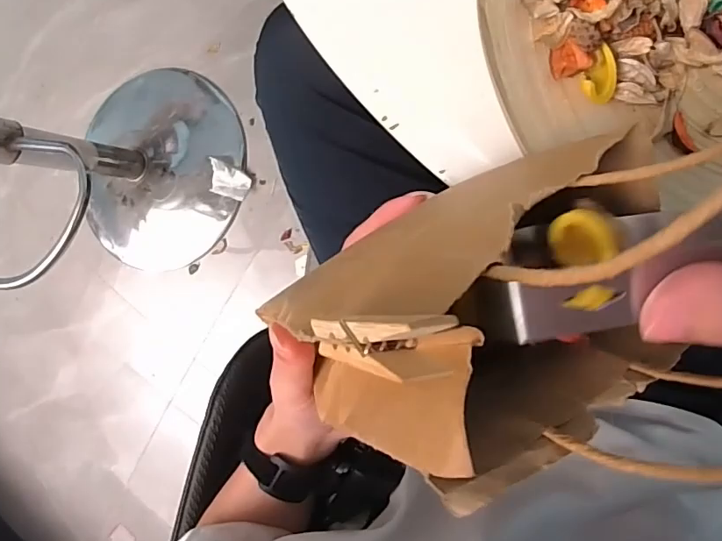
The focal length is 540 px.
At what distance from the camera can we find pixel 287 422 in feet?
0.97

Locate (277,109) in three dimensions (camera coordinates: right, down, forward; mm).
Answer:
(-61, -113, 369)

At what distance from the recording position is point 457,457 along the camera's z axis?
0.439 feet

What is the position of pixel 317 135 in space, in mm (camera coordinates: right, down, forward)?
(-30, -90, 352)

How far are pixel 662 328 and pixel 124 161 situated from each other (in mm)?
937

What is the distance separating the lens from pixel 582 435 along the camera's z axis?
0.480 ft

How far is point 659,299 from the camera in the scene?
0.12 m

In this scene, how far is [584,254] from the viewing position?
15.2 centimetres

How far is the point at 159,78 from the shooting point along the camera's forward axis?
0.95 metres

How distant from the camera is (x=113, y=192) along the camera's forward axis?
3.026 ft

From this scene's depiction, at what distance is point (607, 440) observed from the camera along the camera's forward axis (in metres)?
0.33

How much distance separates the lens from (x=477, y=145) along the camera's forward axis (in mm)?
276

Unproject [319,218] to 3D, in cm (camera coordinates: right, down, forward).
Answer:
(-3.1, -3.8, 40.1)
